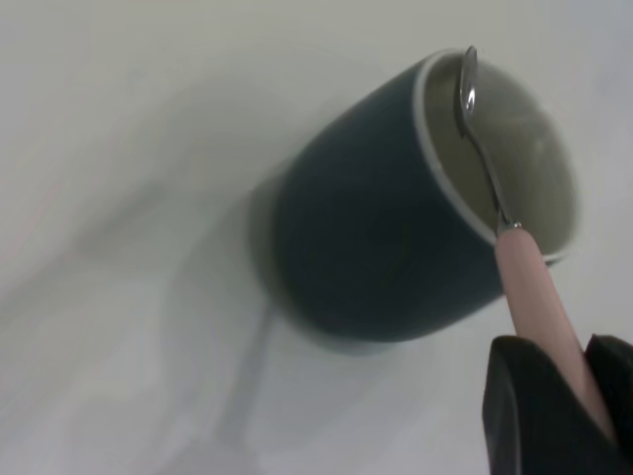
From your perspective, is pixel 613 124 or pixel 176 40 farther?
pixel 613 124

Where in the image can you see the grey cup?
(385, 227)

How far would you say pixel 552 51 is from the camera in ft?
1.559

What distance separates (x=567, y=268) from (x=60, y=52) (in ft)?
0.975

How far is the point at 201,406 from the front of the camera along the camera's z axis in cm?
21.2

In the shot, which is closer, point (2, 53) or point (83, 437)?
point (83, 437)

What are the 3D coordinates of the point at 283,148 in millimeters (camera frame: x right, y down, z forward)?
(-18, -45, 281)

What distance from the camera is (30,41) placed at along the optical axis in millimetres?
229

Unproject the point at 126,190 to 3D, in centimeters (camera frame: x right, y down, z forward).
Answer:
(-7.4, -2.0, 22.8)

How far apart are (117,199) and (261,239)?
6.0 cm

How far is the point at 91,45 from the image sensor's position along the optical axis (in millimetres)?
243

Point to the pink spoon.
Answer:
[528, 288]

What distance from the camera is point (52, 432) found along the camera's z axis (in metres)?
0.183

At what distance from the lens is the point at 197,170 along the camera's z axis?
0.250 meters

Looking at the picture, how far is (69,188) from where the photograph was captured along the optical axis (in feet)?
0.708

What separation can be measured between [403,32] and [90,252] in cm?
24.5

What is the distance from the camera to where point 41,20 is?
235 millimetres

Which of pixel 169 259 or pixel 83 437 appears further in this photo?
pixel 169 259
